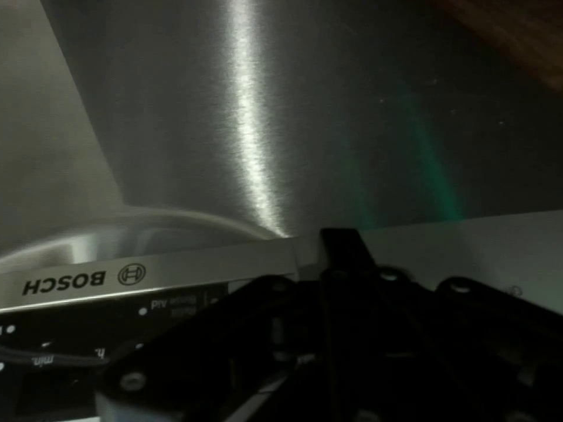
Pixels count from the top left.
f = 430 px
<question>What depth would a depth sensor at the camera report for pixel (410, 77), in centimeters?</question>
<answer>33.8 cm</answer>
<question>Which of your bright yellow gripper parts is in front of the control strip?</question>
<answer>None; my gripper parts there are black.</answer>
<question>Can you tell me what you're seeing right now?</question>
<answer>I see a dimly lit, upside-down view of a Bosch appliance with a metal front and a dark display, with my black gripper in the foreground.</answer>
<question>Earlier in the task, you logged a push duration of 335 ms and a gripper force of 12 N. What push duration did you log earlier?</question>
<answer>335 ms</answer>
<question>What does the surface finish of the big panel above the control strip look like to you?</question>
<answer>It has a fine, brushed metal grain with a bright streak of reflected light.</answer>
